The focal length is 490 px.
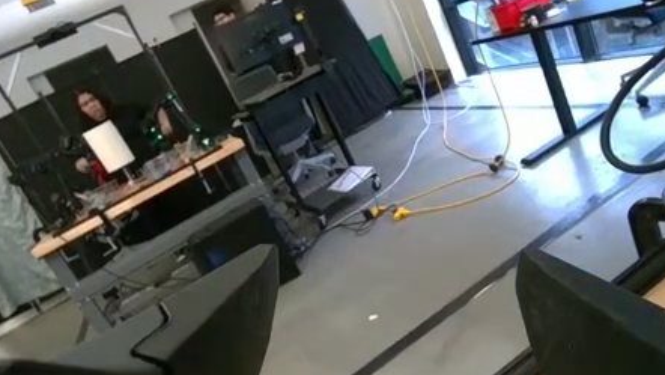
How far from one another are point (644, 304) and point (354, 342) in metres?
2.065

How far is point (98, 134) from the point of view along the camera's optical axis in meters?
2.626

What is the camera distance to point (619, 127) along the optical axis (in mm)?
2657

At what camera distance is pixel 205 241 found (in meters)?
2.686

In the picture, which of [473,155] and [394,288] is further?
[473,155]

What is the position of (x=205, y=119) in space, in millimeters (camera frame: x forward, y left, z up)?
(3499, 902, 484)

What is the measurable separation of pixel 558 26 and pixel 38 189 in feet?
9.511

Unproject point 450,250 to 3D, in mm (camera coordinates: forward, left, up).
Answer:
(2339, -572, -304)

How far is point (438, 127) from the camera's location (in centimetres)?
409.2

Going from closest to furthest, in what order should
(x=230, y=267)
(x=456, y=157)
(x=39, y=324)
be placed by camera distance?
(x=230, y=267)
(x=456, y=157)
(x=39, y=324)

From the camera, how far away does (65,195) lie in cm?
292.9

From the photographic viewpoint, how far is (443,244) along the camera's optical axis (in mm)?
2418

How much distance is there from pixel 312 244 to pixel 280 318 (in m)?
0.710

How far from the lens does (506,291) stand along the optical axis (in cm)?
188.4

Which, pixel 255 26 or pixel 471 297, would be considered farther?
pixel 255 26

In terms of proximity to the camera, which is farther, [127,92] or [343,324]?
[127,92]

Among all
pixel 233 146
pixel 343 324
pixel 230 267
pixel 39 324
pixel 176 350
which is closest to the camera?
pixel 176 350

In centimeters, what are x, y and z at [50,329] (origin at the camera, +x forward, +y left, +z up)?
(400.7, 227.9, -114.3)

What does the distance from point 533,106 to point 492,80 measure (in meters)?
1.085

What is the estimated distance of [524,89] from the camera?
3.937 meters

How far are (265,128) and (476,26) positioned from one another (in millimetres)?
2482

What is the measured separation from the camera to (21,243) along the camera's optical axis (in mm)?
4478

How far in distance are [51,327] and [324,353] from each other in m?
3.004
